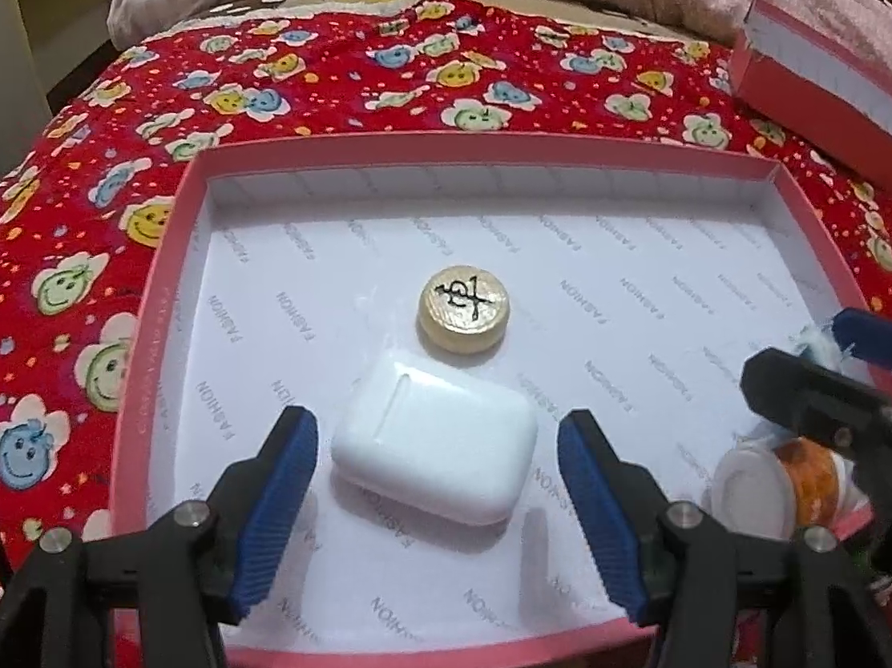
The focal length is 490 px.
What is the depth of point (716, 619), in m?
0.049
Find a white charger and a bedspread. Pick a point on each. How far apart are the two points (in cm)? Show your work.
White charger: at (439, 439), depth ≈ 12.9 cm
Bedspread: at (61, 247), depth ≈ 18.5 cm
Difference in the image plane ≈ 19.0 cm
Depth difference = 18.5 - 12.9 = 5.6 cm
Straight-line distance = √(difference in the image plane² + depth difference²) = √(19.0² + 5.6²) = 19.8 cm
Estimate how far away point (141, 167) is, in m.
0.217
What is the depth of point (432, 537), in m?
0.131
